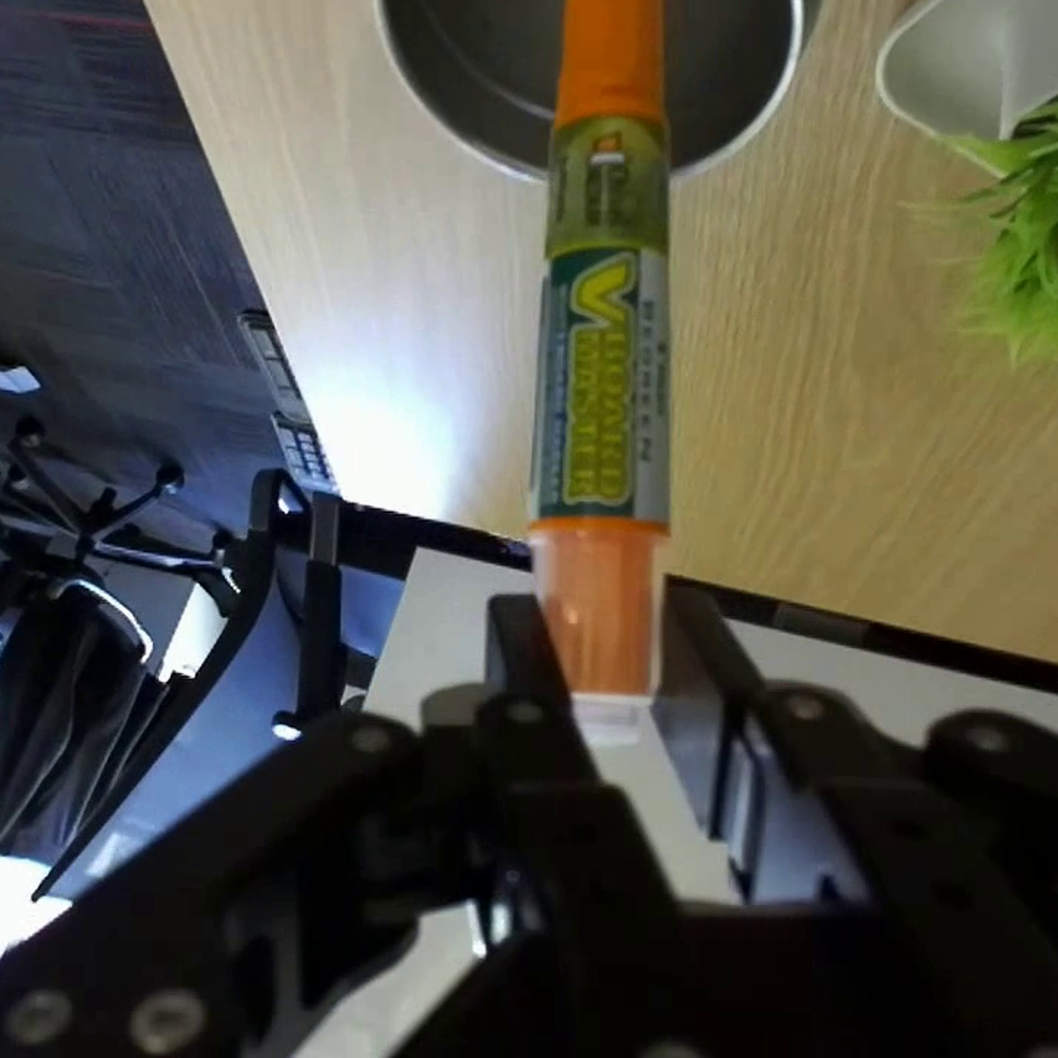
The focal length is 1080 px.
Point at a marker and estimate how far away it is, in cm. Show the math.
Pixel: (598, 443)
Endpoints: (539, 347), (667, 348)
Size in pixels = sqrt((667 - 539)^2 + (348 - 347)^2) = 128 px
Actual size: about 2.0 cm
Depth = focal length * actual size / size in pixels = 1080 * 2.0 / 128 = 16.9 cm
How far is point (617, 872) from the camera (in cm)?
9.1
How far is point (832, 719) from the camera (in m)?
0.126
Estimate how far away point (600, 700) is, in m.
0.160
